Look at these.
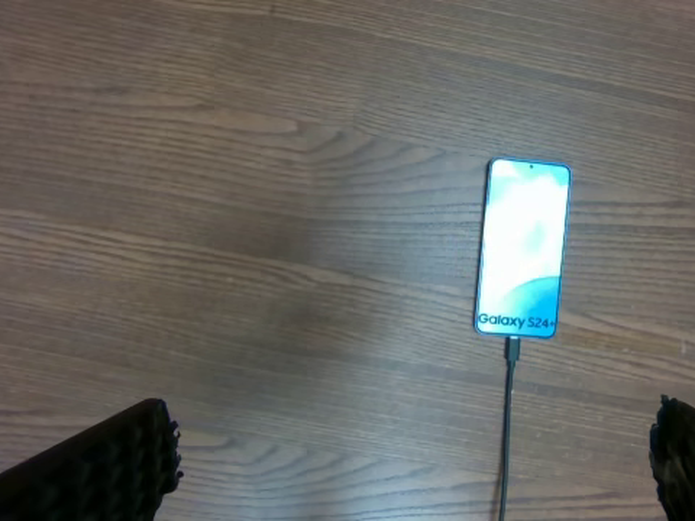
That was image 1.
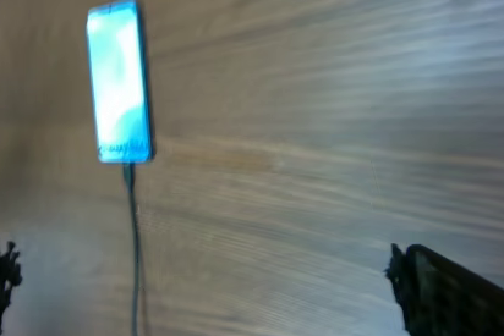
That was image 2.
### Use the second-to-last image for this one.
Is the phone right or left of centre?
right

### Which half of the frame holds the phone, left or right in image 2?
left

